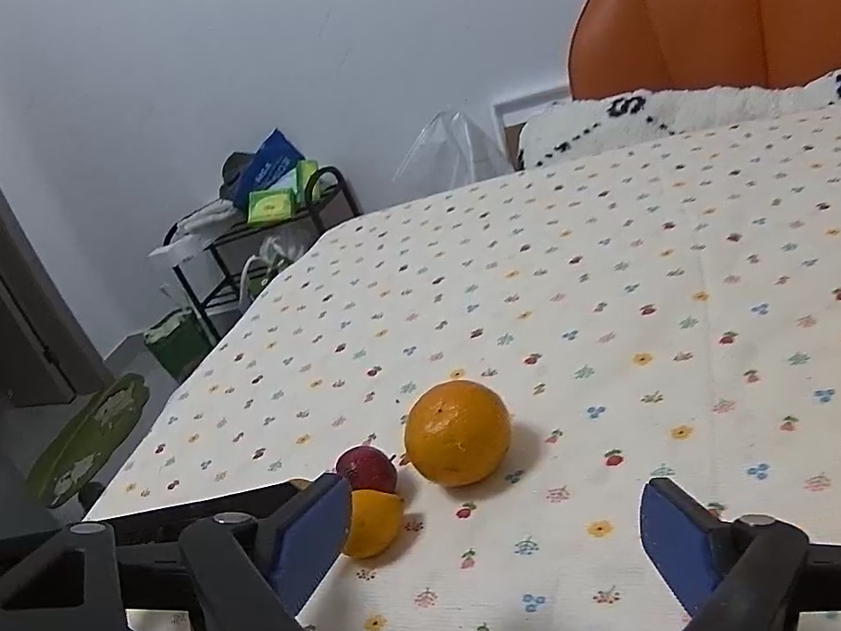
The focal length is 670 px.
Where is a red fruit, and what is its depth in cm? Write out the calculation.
Location: (364, 465)
Edges: (336, 464), (396, 471)
Span in pixels = √((396 - 336)² + (471 - 464)²) = 60 px
True span ≈ 2.3 cm
Depth = focal length · true span / span in pixels = 670 · 2.3 / 60 = 25.7 cm
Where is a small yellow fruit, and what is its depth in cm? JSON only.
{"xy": [378, 513], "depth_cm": 22.5}
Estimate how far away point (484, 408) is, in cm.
23.5
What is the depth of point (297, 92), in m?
1.805
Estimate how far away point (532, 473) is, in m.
0.238
